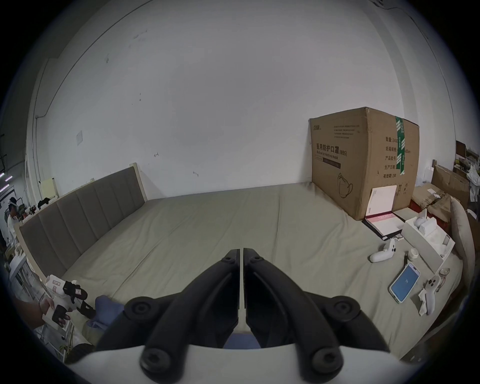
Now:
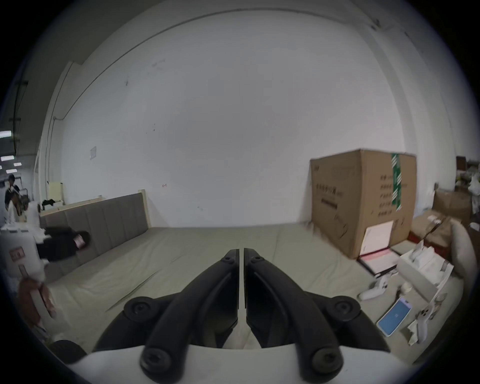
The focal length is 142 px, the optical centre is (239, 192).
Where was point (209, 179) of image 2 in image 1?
[203, 142]
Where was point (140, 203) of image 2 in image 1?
[133, 178]
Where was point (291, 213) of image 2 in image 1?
[290, 173]
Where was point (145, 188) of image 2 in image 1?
[136, 161]
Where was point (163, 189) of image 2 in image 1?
[155, 159]
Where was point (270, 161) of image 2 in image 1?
[267, 120]
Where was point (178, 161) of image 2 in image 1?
[169, 127]
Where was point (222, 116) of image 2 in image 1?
[213, 76]
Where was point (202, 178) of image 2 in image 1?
[195, 142]
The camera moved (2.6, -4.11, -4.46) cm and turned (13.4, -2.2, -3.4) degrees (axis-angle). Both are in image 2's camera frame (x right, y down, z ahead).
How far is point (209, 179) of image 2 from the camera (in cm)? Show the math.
In image 1: (203, 142)
Lens distortion: small
With the camera's turn undone = (203, 142) rotated by (-13.4, 2.2, 3.4) degrees = (212, 176)
Parallax in x = 212 - 209 = 3 px, too small to triangulate
Depth ~ 112.5 cm
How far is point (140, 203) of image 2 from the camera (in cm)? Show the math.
In image 1: (133, 178)
Lens distortion: too large to triangulate
Depth ~ 112.2 cm
